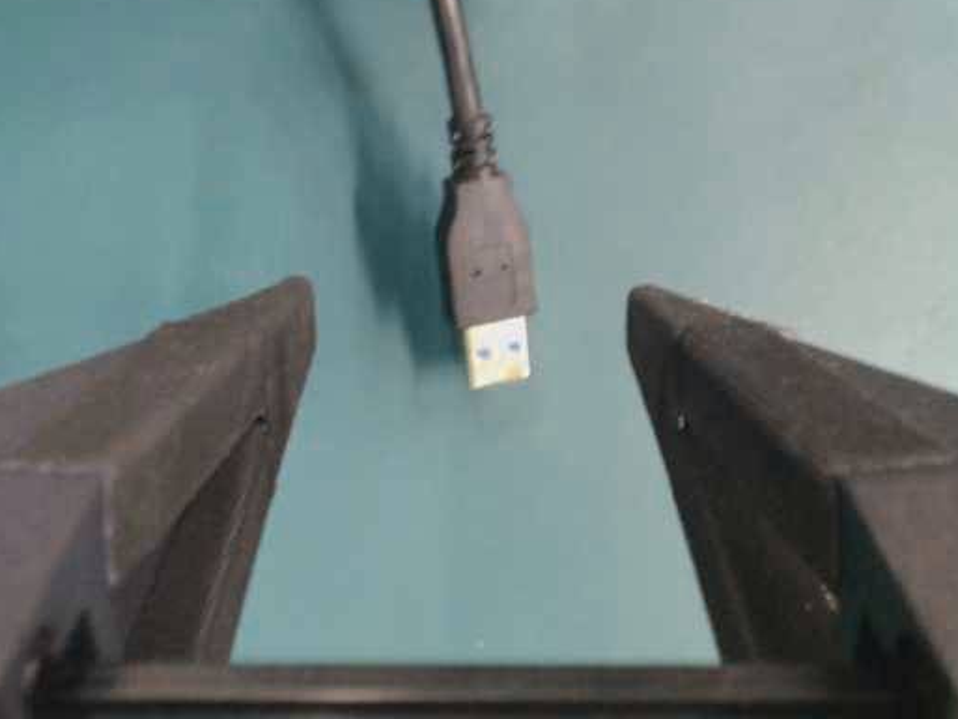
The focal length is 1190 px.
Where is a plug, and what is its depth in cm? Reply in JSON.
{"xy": [482, 228], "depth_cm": 21.2}
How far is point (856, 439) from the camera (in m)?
0.101
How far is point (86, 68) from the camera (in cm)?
22.3
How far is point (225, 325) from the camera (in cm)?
13.4
